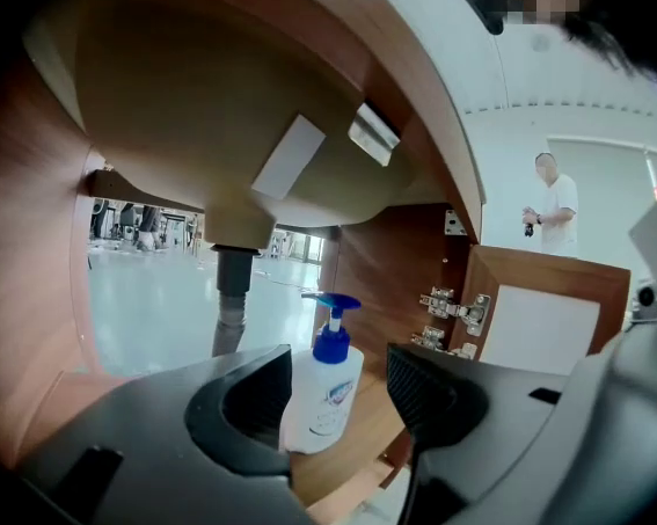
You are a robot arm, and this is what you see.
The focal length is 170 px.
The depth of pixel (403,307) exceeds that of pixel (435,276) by 4.2 centimetres.
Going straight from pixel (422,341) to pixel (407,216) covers 24.6 centimetres.
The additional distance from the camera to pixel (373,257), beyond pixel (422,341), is 10.8 centimetres.
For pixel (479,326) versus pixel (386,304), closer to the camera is pixel (479,326).
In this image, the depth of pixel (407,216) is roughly 33.2 centimetres.
